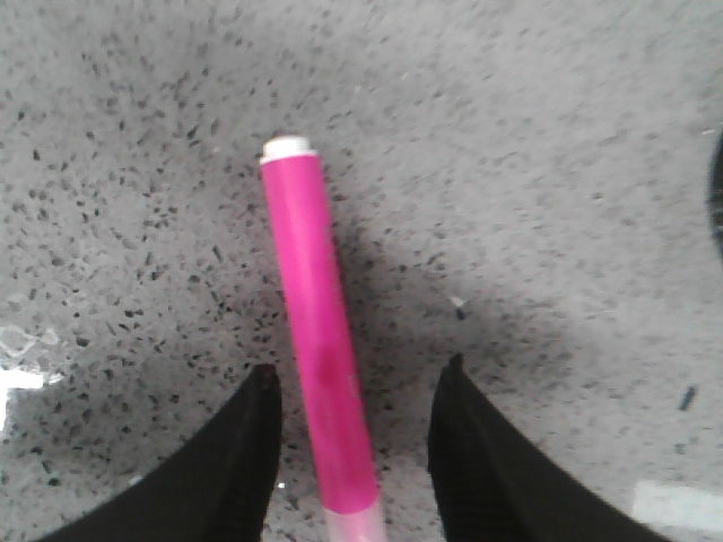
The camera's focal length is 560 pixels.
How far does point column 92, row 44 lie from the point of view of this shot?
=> Approximately 14.8 cm
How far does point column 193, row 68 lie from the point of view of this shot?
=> Approximately 15.5 cm
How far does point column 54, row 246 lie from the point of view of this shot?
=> Approximately 14.3 cm
